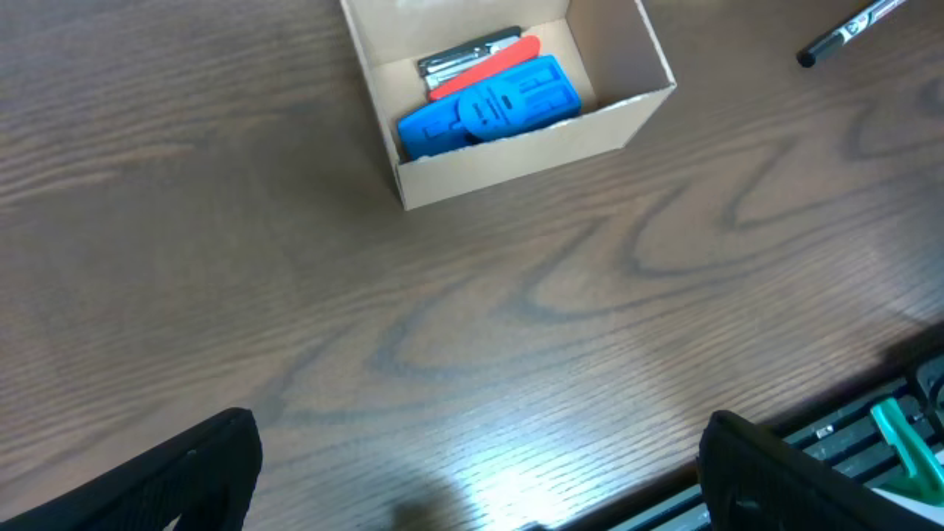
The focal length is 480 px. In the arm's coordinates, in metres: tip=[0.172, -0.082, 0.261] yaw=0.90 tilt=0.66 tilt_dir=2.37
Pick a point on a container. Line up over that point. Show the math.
Container: pixel (515, 148)
Spot straight below the gripper: (445, 382)
Offset right in the image ≈ 0.042 m
Offset up in the image ≈ 0.155 m
Image right, in the arm's axes = (cos(yaw), sin(yaw)) = (cos(0.90), sin(0.90)) = (0.622, 0.783)
Image up, in the arm's axes = (-sin(yaw), cos(yaw)) = (-0.783, 0.622)
Move = offset right * image right + offset up * image up = 0.042 * (0.622, 0.783) + 0.155 * (-0.783, 0.622) = (-0.095, 0.129) m
New position = tip + move = (0.172, -0.082) + (-0.095, 0.129) = (0.077, 0.047) m
Length of the move = sqrt((-0.095)^2 + 0.129^2) = 0.160 m
Already lined up (within 0.02 m)? 0.160 >= 0.02, so no
